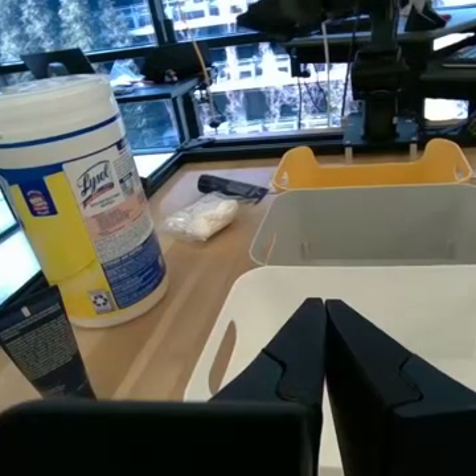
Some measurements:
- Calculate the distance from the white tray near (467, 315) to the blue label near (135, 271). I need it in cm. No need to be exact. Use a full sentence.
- The white tray near (467, 315) and the blue label near (135, 271) are 28 centimetres apart.
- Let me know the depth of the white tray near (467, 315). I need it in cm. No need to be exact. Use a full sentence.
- In this image, the depth of the white tray near (467, 315) is roughly 29 centimetres.
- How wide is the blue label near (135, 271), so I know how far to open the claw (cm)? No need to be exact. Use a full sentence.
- In reality, the blue label near (135, 271) is 6 centimetres wide.
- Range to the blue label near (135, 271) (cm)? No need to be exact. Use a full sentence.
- Along the camera's viewing axis, the blue label near (135, 271) is 39 centimetres out.
